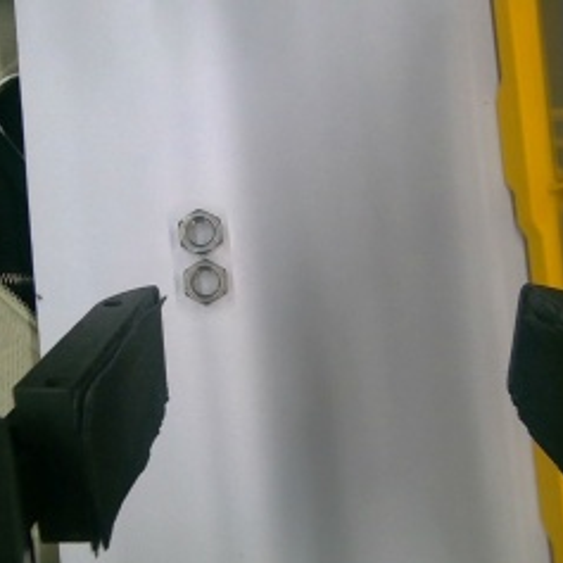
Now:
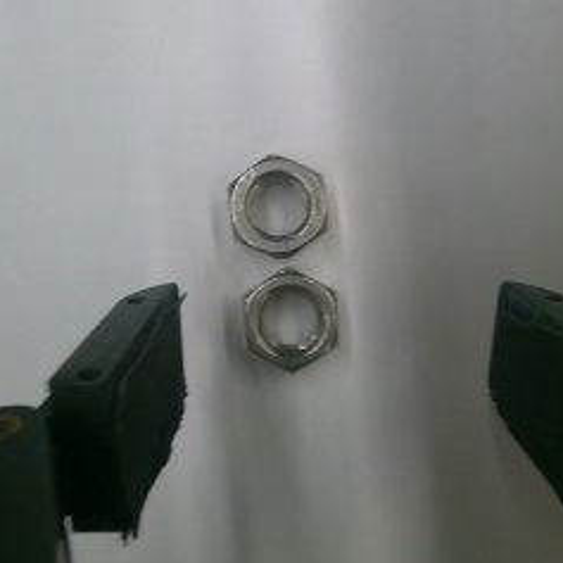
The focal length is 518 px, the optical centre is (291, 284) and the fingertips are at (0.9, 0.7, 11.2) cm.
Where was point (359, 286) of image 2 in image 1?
[238, 267]
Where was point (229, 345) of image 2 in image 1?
[177, 295]
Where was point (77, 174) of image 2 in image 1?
[106, 214]
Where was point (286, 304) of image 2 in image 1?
[202, 274]
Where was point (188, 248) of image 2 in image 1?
[158, 249]
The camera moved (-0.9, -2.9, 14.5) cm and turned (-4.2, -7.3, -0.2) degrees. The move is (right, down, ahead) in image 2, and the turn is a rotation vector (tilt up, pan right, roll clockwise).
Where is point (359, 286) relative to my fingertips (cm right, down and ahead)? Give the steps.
In image 1: (238, 267)
Lens distortion: small
With the camera's turn undone = (238, 267) rotated by (4.2, 7.3, 0.2) degrees = (304, 229)
Shift in y = 229 - 286 = -57 px
Pixels from centre = 229 - 284 = -55 px
Depth = (focal length * move down - pixels from centre * move ahead) / shift = (518 * (-2.9) - (-55) * 14.5) / (-57) = (-1502.2 - (-797.5)) / (-57) = -704.7 / (-57) = 12.4 cm
Right of the camera = (x - centre x) * depth / focal length = (359 - 291) * 12.4 / 518 = 1.6 cm
Down from the camera = (y - centre y) * depth / focal length = (286 - 284) * 12.4 / 518 = 0.0 cm
Offset = (right, down, depth) - fingertips = (1.6, 0.0, 12.4) - (0.9, 0.7, 11.2) = (0.7, -0.7, 1.2) cm
Between the fingers? maybe
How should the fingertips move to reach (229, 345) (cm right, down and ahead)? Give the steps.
In image 1: (177, 295)
Lens distortion: small
With the camera's turn undone = (177, 295) rotated by (4.2, 7.3, 0.2) degrees = (245, 257)
Shift in y = 257 - 345 = -88 px
Pixels from centre = 257 - 284 = -27 px
Depth = (focal length * move down - pixels from centre * move ahead) / shift = (518 * (-2.9) - (-27) * 14.5) / (-88) = (-1502.2 - (-391.5)) / (-88) = -1110.7 / (-88) = 12.6 cm
Right of the camera = (x - centre x) * depth / focal length = (229 - 291) * 12.6 / 518 = -1.5 cm
Down from the camera = (y - centre y) * depth / focal length = (345 - 284) * 12.6 / 518 = 1.5 cm
Offset = (right, down, depth) - fingertips = (-1.5, 1.5, 12.6) - (0.9, 0.7, 11.2) = (-2.4, 0.8, 1.4) cm
Between the fingers? maybe
